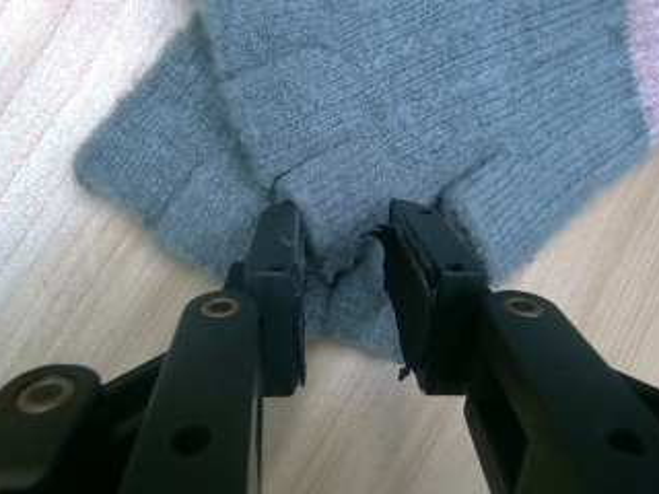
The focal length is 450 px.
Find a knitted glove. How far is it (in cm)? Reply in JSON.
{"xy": [456, 106], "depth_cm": 11.6}
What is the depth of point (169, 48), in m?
0.112
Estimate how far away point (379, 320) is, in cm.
10.2
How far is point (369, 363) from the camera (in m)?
0.119
